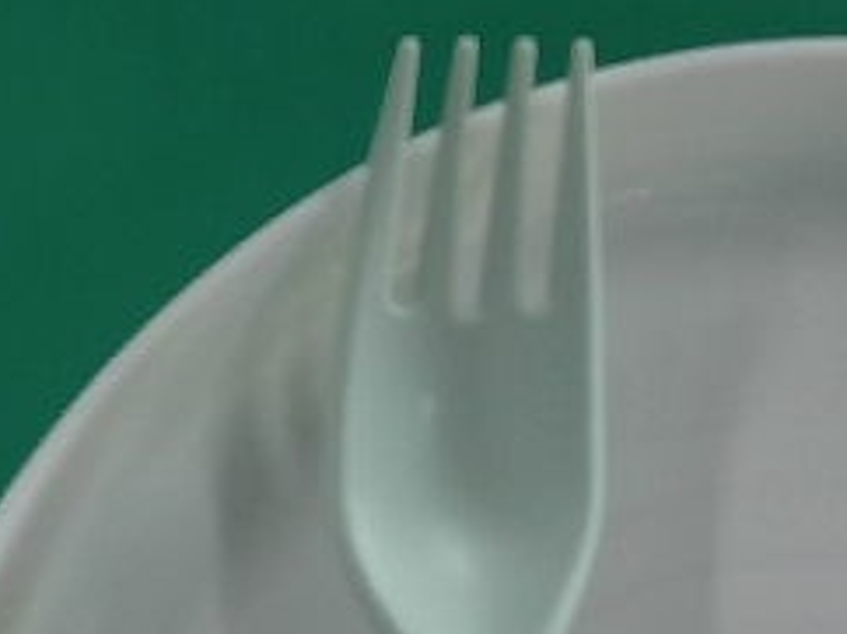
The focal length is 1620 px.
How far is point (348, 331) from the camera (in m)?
0.157
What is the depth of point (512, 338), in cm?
15.8
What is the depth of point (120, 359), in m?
0.156
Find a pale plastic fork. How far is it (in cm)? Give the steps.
Location: (467, 485)
Endpoints: (355, 574), (586, 574)
Size in the image = 586 - 355 = 231 px
True size ~ 2.2 cm
Distance from the camera = focal length * true size / size in the image = 1620 * 2.2 / 231 = 15.4 cm
